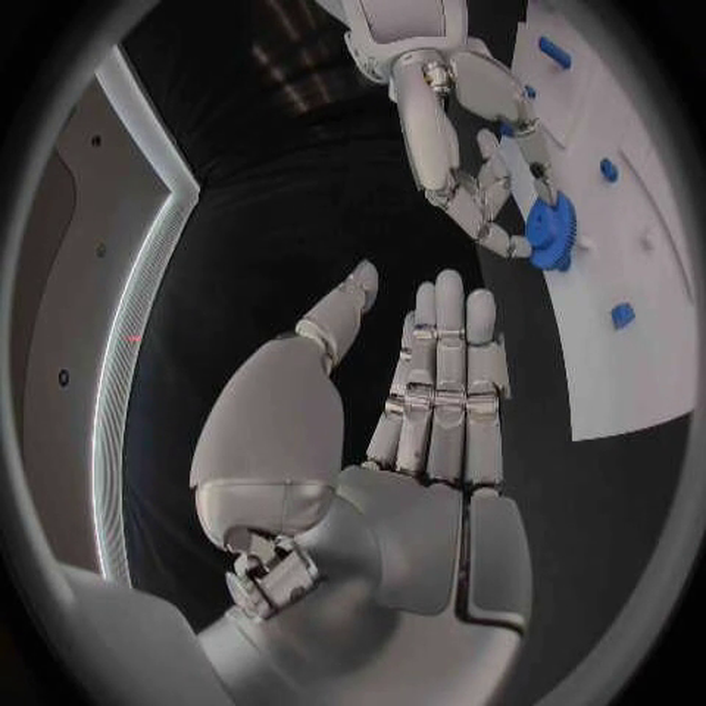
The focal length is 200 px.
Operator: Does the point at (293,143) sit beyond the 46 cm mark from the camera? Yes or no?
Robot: yes
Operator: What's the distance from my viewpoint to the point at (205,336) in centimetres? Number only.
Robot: 72.7
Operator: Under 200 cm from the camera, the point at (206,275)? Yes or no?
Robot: yes
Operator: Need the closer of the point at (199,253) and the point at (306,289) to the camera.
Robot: point at (306,289)
